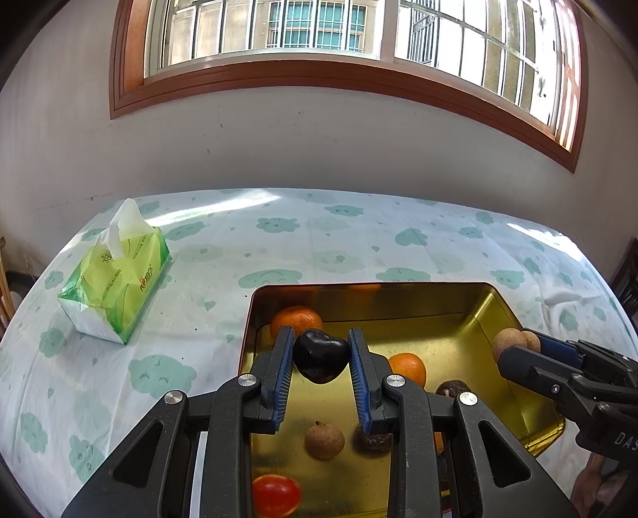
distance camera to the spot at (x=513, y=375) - 9.0 cm
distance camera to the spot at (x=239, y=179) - 56.8 cm
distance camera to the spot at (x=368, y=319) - 22.6 cm
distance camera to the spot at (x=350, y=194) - 47.1 cm
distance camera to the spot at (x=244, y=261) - 29.1 cm
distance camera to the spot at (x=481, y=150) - 50.1 cm
